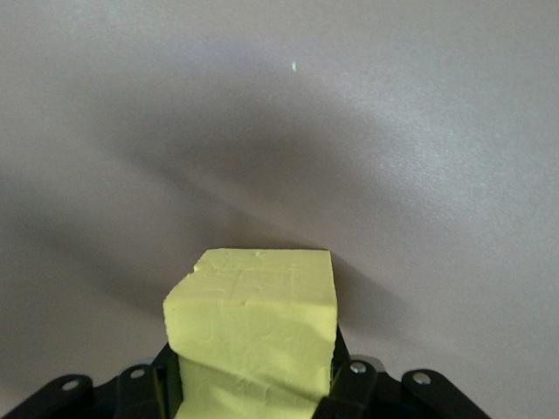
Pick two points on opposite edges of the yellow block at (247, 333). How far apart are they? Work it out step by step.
True span: about 5.9 cm
Edges: (168, 333), (334, 333)
Span in pixels = 334 - 168 = 166 px
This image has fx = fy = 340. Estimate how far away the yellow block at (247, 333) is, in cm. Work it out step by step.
Distance from the camera = focal length * true span / span in pixels = 340 * 5.9 / 166 = 12.1 cm
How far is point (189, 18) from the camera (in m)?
0.15
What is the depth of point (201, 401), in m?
0.13
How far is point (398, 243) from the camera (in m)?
0.16
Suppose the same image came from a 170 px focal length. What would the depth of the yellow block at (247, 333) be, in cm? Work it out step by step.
Distance from the camera = focal length * true span / span in pixels = 170 * 5.9 / 166 = 6.0 cm
